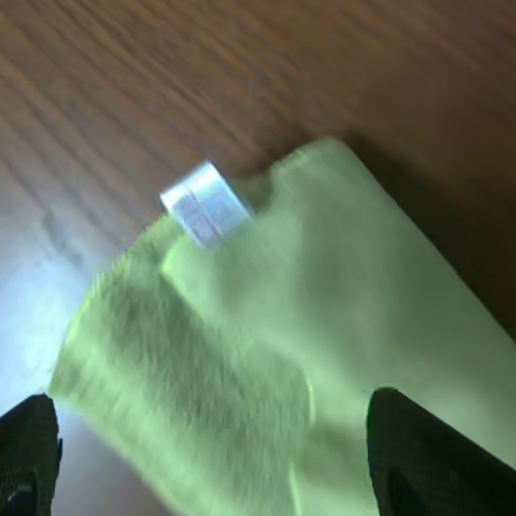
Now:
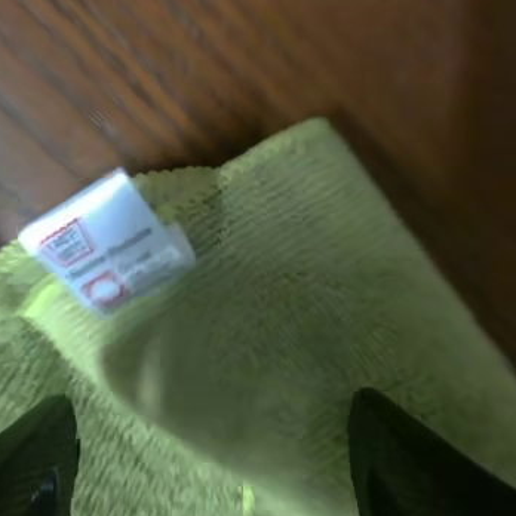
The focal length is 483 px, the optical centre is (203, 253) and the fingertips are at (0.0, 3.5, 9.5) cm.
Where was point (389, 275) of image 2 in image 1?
[388, 235]
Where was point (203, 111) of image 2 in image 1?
[265, 141]
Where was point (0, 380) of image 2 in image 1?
[147, 312]
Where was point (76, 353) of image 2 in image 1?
[191, 287]
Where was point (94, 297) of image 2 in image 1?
[199, 235]
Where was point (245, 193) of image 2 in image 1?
[287, 183]
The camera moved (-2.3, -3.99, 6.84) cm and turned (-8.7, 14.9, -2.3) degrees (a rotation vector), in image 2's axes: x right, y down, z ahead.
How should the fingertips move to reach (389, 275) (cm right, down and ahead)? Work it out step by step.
Same point in image 1: (388, 235)
Lens distortion: small
Corrected for the turn = (388, 235) rotated by (8.7, -14.9, 2.3) degrees = (258, 168)
Parallax in x = 258 - 389 = -131 px
Pixels from centre = 258 - 203 = 55 px
Depth = (focal length * move right - pixels from centre * move ahead) / parallax = (483 * (-2.3) - 55 * 6.84) / (-131) = (-1110.9 - 376.2) / (-131) = -1487.1 / (-131) = 11.4 cm
Right of the camera = (x - centre x) * depth / focal length = (389 - 203) * 11.4 / 483 = 4.4 cm
Down from the camera = (y - centre y) * depth / focal length = (275 - 253) * 11.4 / 483 = 0.5 cm
From the fingertips = (right, down, depth) - fingertips = (4.4, 0.5, 11.4) - (0.0, 3.5, 9.5) = (4.4, -3.0, 1.9) cm
Between the fingers? no
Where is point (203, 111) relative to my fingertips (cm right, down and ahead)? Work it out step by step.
Same point in image 1: (265, 141)
Lens distortion: small
Corrected for the turn = (265, 141) rotated by (8.7, -14.9, 2.3) degrees = (145, 60)
Parallax in x = 145 - 203 = -58 px
Pixels from centre = 145 - 203 = -58 px
Depth = (focal length * move right - pixels from centre * move ahead) / parallax = (483 * (-2.3) - (-58) * 6.84) / (-58) = (-1110.9 - (-396.72)) / (-58) = -714.18 / (-58) = 12.3 cm
Right of the camera = (x - centre x) * depth / focal length = (203 - 203) * 12.3 / 483 = 0.0 cm
Down from the camera = (y - centre y) * depth / focal length = (111 - 253) * 12.3 / 483 = -3.6 cm
From the fingertips = (right, down, depth) - fingertips = (0.0, -3.6, 12.3) - (0.0, 3.5, 9.5) = (0.0, -7.1, 2.8) cm
Between the fingers? no
